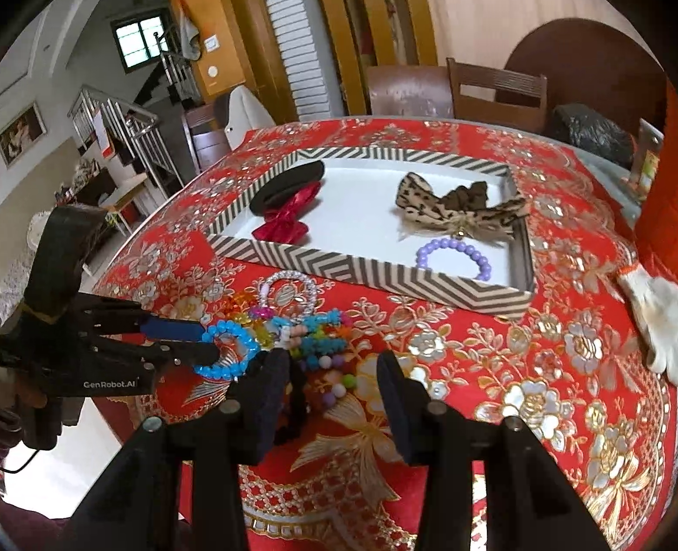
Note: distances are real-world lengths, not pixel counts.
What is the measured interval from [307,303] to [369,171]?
24.6 cm

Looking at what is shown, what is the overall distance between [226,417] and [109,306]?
7.39 inches

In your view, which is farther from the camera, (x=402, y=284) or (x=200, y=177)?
(x=200, y=177)

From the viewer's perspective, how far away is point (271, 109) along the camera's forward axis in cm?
111.6

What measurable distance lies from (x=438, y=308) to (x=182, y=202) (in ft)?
1.692

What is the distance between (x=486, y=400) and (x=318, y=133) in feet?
2.053

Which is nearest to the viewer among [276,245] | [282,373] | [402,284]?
[282,373]

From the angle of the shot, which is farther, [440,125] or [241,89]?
[241,89]

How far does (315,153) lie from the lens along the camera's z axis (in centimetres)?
40.2

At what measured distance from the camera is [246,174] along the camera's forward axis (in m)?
0.483

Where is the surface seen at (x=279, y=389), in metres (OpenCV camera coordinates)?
(-0.023, 0.043, 0.093)

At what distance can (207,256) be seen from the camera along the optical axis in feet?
1.024

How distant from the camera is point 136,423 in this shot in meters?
0.164

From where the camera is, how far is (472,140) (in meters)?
0.444

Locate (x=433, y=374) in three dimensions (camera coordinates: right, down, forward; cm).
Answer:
(6.7, 6.8, 16.8)

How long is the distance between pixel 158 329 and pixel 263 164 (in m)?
0.418

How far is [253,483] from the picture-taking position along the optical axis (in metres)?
0.131

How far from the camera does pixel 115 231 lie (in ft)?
8.127

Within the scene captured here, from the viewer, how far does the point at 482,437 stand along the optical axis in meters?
0.062

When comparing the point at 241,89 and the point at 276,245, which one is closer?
the point at 276,245

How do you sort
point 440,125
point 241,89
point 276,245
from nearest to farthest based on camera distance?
point 276,245 → point 440,125 → point 241,89

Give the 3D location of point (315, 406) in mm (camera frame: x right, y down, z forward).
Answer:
(-16, 90, 167)

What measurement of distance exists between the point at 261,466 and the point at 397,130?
24.15 inches
